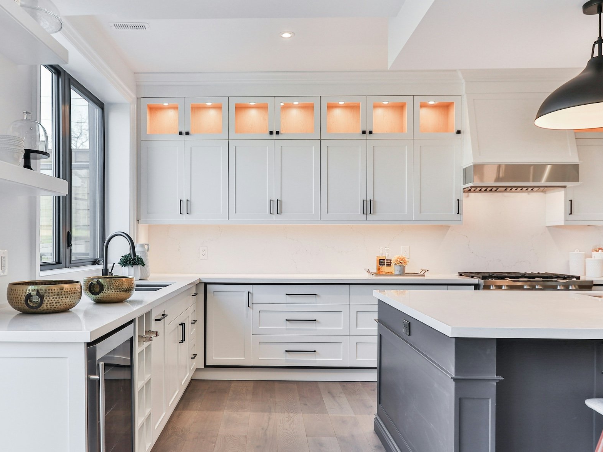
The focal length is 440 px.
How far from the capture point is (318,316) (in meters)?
3.58

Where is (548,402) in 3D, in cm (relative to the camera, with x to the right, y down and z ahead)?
(90, 65, 170)

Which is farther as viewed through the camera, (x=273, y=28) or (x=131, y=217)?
(x=131, y=217)

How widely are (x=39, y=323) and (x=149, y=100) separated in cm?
271

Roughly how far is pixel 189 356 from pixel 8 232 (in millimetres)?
1673

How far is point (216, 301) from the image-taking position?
353cm

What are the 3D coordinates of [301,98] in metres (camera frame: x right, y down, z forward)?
(-0.01, -1.09, 3.82)

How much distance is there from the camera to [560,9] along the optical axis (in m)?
2.05

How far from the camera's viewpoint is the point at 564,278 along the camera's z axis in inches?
147

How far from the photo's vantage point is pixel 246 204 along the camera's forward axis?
12.3 ft

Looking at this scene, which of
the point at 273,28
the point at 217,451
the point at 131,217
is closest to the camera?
the point at 217,451

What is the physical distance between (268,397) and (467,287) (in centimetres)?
178

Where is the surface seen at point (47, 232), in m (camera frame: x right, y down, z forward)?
(-1.54, 0.04, 2.60)

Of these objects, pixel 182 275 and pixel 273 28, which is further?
pixel 182 275

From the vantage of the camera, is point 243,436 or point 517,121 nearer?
point 243,436

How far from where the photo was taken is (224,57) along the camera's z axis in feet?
11.3

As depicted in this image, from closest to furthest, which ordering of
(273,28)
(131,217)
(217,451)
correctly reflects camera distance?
(217,451)
(273,28)
(131,217)

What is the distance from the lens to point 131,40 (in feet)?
10.1

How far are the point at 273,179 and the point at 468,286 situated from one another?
1.80 meters

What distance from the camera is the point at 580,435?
1.70 meters

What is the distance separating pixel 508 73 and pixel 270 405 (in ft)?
10.5

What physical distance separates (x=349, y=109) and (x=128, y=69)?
75.6 inches

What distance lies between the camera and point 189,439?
2470mm
